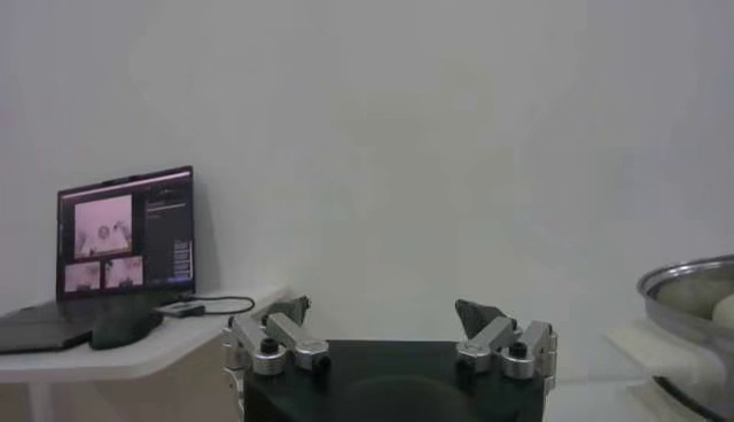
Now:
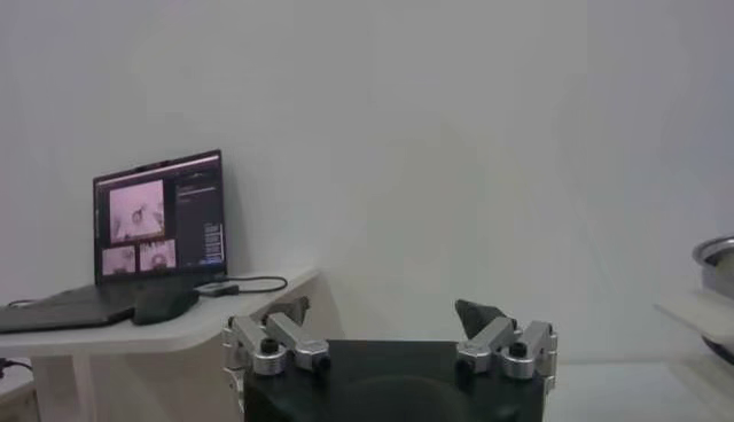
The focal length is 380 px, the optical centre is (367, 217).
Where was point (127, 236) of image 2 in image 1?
[92, 252]
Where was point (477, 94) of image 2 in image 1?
[447, 119]
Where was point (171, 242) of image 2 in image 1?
[138, 258]
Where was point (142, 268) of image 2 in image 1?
[107, 285]
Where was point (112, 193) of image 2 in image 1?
[78, 207]
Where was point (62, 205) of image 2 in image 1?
[23, 218]
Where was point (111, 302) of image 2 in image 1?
[72, 321]
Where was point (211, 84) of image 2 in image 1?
[184, 99]
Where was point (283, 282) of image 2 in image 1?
[250, 303]
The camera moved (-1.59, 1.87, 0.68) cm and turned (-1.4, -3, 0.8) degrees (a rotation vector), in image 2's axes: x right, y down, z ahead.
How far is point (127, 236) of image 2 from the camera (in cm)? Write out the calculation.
Same point in image 1: (92, 252)
Lens distortion: small
Without the rotation = (92, 252) rotated by (1.4, 3, -0.8) degrees = (122, 245)
Shift in y = 245 - 236 = 9 px, too small to triangulate
Estimated depth ≈ 78.5 cm
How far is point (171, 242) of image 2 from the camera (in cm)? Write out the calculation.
Same point in image 1: (138, 258)
Lens distortion: small
Without the rotation = (138, 258) rotated by (1.4, 3, -0.8) degrees = (165, 251)
Shift in y = 251 - 242 = 9 px, too small to triangulate
Estimated depth ≈ 75.1 cm
